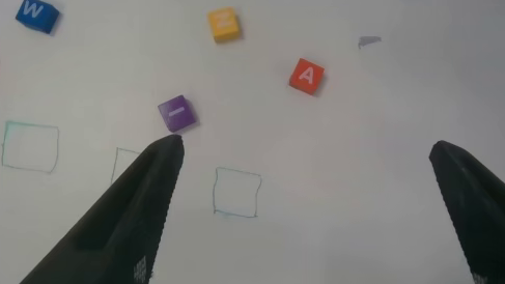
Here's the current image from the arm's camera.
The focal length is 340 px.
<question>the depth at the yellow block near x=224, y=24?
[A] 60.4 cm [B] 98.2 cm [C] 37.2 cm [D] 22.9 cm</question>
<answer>[C]</answer>
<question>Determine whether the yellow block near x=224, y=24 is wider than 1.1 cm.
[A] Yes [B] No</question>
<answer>[A]</answer>
